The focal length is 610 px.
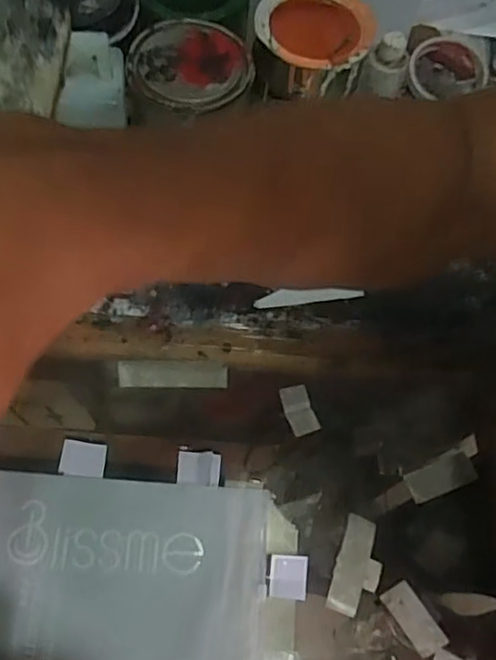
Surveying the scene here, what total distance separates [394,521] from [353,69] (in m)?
0.40

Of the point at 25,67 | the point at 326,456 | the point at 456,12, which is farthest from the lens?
the point at 456,12

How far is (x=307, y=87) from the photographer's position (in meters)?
0.57

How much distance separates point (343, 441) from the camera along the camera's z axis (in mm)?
551

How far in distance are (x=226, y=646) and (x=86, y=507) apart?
0.16 m

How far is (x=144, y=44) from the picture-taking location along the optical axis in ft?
1.74

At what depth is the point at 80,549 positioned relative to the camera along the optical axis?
48.5cm

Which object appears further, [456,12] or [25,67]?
[456,12]

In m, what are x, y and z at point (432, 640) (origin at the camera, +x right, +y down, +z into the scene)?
(0.143, 0.247, 0.482)

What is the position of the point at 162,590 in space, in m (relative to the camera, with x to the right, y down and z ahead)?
(-0.070, 0.209, 0.476)

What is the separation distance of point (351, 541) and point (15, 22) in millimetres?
448

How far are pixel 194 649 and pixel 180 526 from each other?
0.304 feet

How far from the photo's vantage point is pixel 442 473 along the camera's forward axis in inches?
21.39

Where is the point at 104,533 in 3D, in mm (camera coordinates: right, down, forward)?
(-120, 170, 492)

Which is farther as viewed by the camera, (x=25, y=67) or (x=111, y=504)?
(x=111, y=504)

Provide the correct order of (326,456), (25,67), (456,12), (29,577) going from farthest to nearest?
(456,12), (326,456), (29,577), (25,67)

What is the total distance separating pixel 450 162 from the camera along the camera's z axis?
0.27m

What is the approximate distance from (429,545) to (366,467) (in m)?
0.08

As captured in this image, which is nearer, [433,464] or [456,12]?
[433,464]

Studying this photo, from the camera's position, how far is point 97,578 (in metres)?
0.48

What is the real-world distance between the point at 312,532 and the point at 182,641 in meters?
0.14

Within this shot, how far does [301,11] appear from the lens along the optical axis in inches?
23.42

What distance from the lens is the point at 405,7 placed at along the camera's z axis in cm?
75.0
